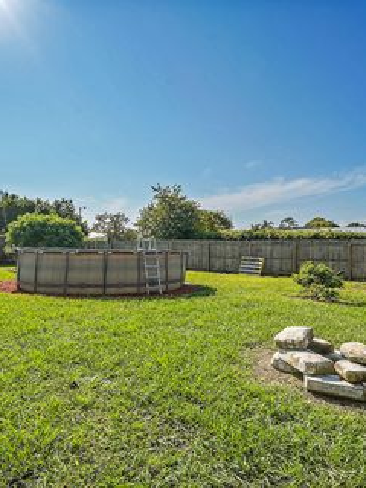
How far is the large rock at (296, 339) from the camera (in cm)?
331.2
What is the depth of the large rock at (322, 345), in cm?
332.0
